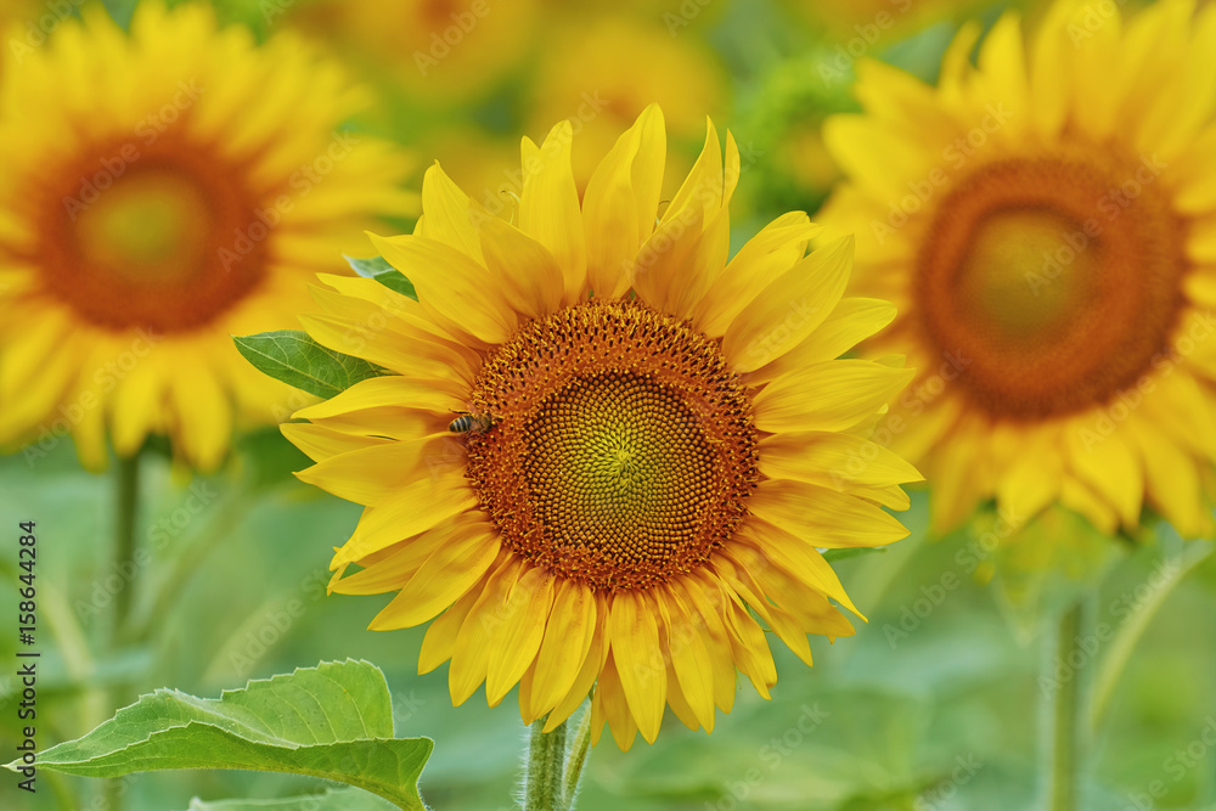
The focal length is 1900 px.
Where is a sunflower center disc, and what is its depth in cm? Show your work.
Location: (612, 446)
Edge pixels: (500, 349), (724, 541)
Size in the image = √((724 − 500)² + (541 − 349)²) = 295 px
True size ≈ 9.2 cm
Distance from the camera = focal length × true size / size in the image = 1900 × 9.2 / 295 = 59.3 cm
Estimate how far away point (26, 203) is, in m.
0.809
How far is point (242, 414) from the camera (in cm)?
81.5
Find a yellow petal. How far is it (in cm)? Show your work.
Location: (624, 202)
Edge pixels: (597, 294), (653, 105)
Size in the image = √((653 − 597)² + (294 − 105)²) = 197 px
True size ≈ 6.0 cm
Distance from the camera = focal length × true size / size in the image = 1900 × 6.0 / 197 = 57.9 cm
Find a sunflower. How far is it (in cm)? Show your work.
Location: (604, 437)
Edge pixels: (376, 242), (848, 621)
Size in the image = √((848 − 376)² + (621 − 242)²) = 605 px
True size ≈ 18.4 cm
Distance from the camera = focal length × true size / size in the image = 1900 × 18.4 / 605 = 57.8 cm
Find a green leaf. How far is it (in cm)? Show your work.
Location: (304, 362)
Edge pixels: (232, 339), (377, 375)
Size in the image = √((377 − 232)² + (375 − 339)²) = 149 px
True size ≈ 4.5 cm
Distance from the camera = focal length × true size / size in the image = 1900 × 4.5 / 149 = 57.4 cm
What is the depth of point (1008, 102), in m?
0.760
